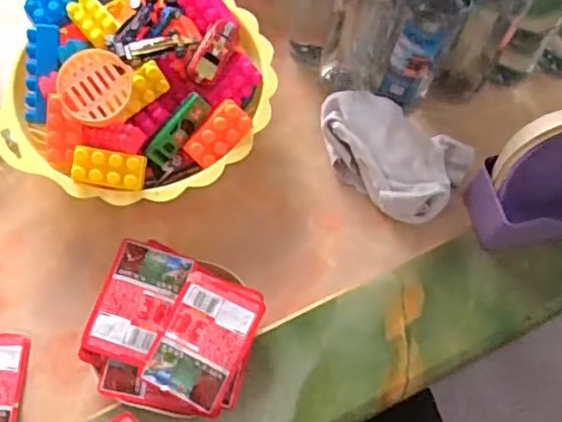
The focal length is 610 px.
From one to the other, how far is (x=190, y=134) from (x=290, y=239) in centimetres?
13.5

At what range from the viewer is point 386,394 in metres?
0.525

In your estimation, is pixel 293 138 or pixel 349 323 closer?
pixel 349 323

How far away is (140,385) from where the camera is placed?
479 millimetres

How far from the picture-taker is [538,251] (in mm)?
586

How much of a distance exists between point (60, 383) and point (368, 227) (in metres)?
0.306

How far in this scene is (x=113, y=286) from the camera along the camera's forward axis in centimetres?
50.5

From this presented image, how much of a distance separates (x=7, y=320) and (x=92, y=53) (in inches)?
9.62

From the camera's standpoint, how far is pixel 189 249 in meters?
0.555

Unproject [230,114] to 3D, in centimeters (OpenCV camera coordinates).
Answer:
(-4.3, -8.3, 52.6)

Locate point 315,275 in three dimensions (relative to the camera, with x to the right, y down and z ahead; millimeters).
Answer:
(30, 58, 556)

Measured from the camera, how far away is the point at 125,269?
1.681ft

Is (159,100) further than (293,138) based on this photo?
No

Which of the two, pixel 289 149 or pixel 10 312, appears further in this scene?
pixel 289 149

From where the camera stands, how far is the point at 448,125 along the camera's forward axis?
2.061ft

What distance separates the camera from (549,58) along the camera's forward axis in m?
0.667

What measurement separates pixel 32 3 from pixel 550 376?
914 mm

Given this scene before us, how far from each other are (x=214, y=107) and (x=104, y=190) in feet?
0.389

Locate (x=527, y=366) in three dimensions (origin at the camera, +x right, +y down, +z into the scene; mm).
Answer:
(386, 246, 1021)

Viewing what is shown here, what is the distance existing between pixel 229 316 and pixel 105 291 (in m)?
0.107

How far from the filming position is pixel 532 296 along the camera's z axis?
565 mm
